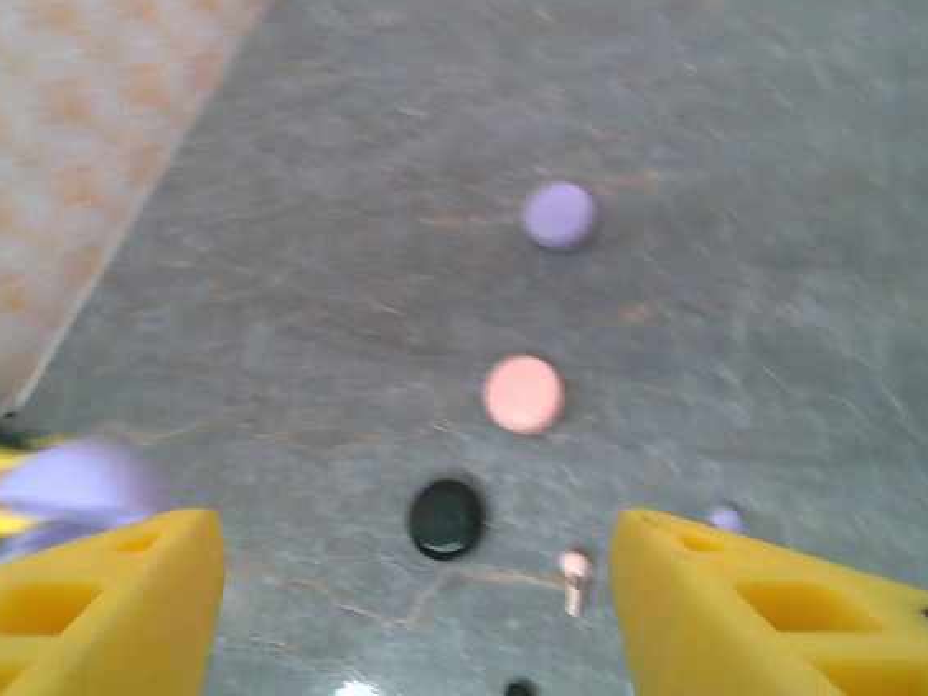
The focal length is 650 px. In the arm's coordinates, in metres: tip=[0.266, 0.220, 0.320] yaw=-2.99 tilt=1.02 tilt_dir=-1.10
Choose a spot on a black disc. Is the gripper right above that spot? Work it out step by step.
Black disc: at (445, 513)
Spot straight below the gripper: (679, 605)
Offset right in the image ≈ -0.124 m
Offset up in the image ≈ 0.053 m
Image right, in the arm's axes = (cos(yaw), sin(yaw)) = (cos(-2.99), sin(-2.99)) = (-0.989, -0.151)
Image up, in the arm's axes = (-sin(yaw), cos(yaw)) = (0.151, -0.989)
Move = offset right × image right + offset up × image up = -0.124 × (-0.989, -0.151) + 0.053 × (0.151, -0.989) = (0.131, -0.034) m
New position = tip + move = (0.266, 0.220) + (0.131, -0.034) = (0.397, 0.186) m
Distance to move = √(0.131² + (-0.034)²) = 0.135 m
Lined up (within 0.02 m)? 0.135 ≥ 0.02, so no
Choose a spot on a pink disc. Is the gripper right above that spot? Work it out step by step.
Pink disc: at (523, 386)
Spot straight below the gripper: (679, 605)
Offset right in the image ≈ -0.068 m
Offset up in the image ≈ 0.126 m
Image right, in the arm's axes = (cos(yaw), sin(yaw)) = (cos(-2.99), sin(-2.99)) = (-0.989, -0.151)
Image up, in the arm's axes = (-sin(yaw), cos(yaw)) = (0.151, -0.989)
Move = offset right × image right + offset up × image up = -0.068 × (-0.989, -0.151) + 0.126 × (0.151, -0.989) = (0.086, -0.114) m
New position = tip + move = (0.266, 0.220) + (0.086, -0.114) = (0.352, 0.106) m
Distance to move = √(0.086² + (-0.114)²) = 0.143 m
Lined up (within 0.02 m)? 0.143 ≥ 0.02, so no
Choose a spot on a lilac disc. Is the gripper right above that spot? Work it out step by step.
Lilac disc: at (559, 218)
Spot straight below the gripper: (679, 605)
Offset right in the image ≈ -0.032 m
Offset up in the image ≈ 0.242 m
Image right, in the arm's axes = (cos(yaw), sin(yaw)) = (cos(-2.99), sin(-2.99)) = (-0.989, -0.151)
Image up, in the arm's axes = (-sin(yaw), cos(yaw)) = (0.151, -0.989)
Move = offset right × image right + offset up × image up = -0.032 × (-0.989, -0.151) + 0.242 × (0.151, -0.989) = (0.068, -0.235) m
New position = tip + move = (0.266, 0.220) + (0.068, -0.235) = (0.334, -0.015) m
Distance to move = √(0.068² + (-0.235)²) = 0.245 m
Lined up (within 0.02 m)? 0.245 ≥ 0.02, so no
